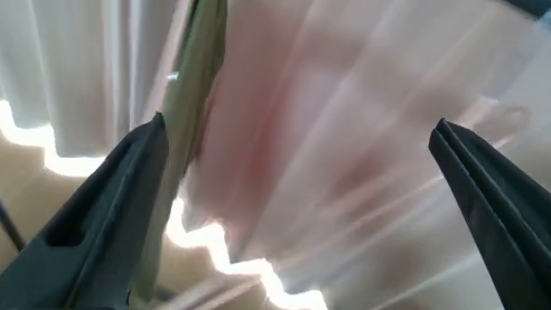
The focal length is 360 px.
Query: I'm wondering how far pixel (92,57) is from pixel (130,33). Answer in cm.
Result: 14.4
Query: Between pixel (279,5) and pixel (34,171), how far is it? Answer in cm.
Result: 87.4
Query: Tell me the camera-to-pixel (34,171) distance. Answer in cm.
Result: 98.9
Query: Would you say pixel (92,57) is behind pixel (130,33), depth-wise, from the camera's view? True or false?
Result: true
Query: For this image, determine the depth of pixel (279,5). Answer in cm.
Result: 48.4
